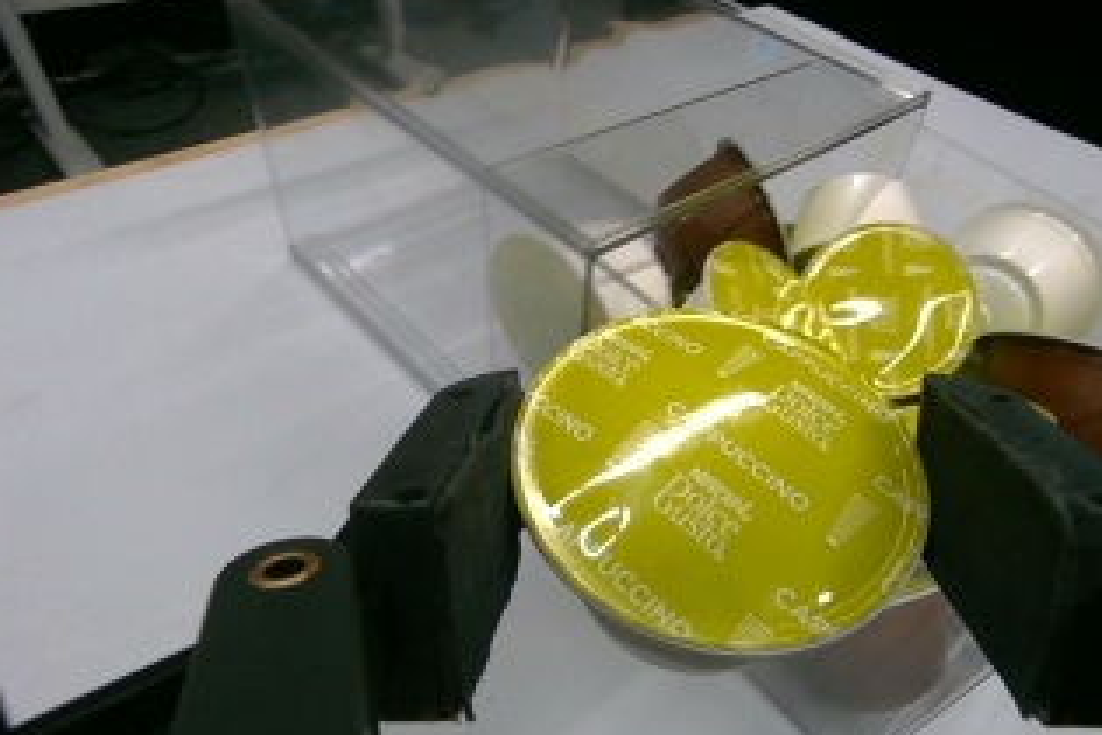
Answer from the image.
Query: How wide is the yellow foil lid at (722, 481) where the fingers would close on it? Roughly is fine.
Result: About 2 in
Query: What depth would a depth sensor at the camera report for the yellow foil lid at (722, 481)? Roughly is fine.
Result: About 4 in
